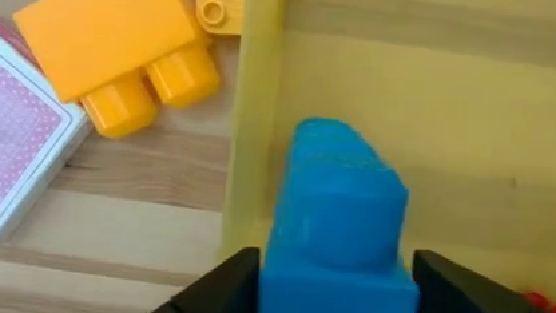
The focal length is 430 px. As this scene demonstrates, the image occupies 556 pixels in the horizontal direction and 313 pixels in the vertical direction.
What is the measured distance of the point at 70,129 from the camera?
19.6 cm

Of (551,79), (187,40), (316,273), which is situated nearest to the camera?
(316,273)

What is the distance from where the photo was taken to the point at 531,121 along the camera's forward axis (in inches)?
7.82

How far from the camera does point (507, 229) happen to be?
0.683 ft

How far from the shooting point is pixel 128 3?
17.3cm

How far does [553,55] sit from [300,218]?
17.0cm

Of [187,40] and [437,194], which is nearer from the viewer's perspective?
[187,40]

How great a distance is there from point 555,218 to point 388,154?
3.51 inches

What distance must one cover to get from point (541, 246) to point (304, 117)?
13.5 cm

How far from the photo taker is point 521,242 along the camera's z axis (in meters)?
0.21

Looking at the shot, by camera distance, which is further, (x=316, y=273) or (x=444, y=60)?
(x=444, y=60)

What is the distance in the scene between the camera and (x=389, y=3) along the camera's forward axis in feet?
0.64

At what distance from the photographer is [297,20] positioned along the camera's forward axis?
0.20 meters

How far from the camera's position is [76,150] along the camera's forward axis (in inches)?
8.57

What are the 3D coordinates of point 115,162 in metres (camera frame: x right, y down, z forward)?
(-0.079, 0.003, 0.217)

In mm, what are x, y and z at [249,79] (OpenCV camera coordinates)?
(-9, -25, 148)

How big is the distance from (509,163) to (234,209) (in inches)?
5.31

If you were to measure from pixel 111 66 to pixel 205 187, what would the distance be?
0.07 metres

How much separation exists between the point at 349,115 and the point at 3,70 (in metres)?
0.15

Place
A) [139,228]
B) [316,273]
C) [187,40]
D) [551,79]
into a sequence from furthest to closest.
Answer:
1. [139,228]
2. [551,79]
3. [187,40]
4. [316,273]

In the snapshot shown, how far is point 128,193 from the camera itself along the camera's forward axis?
22.0 cm

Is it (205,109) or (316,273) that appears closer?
(316,273)

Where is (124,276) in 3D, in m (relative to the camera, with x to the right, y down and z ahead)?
(-0.080, 0.063, 0.228)
